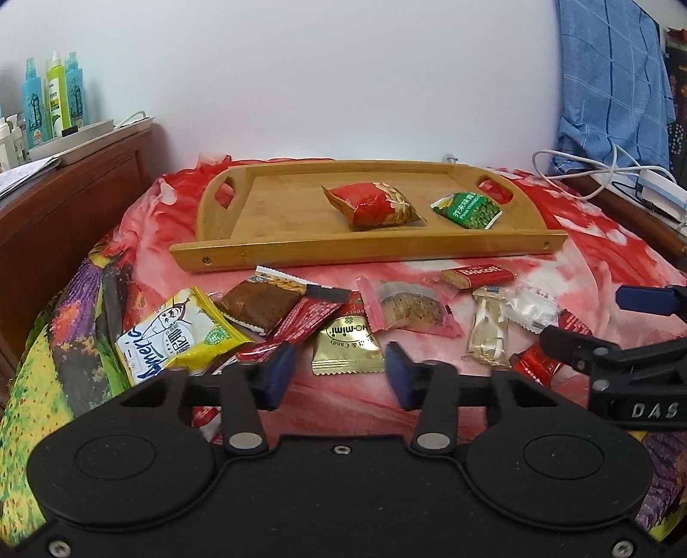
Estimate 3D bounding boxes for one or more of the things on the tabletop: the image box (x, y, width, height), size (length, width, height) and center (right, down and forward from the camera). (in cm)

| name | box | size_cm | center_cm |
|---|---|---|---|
| pink candy wrapper | [357, 278, 106, 60] | [6.5, 3.5, 2.2] | [4.4, 1.8, 20.3] |

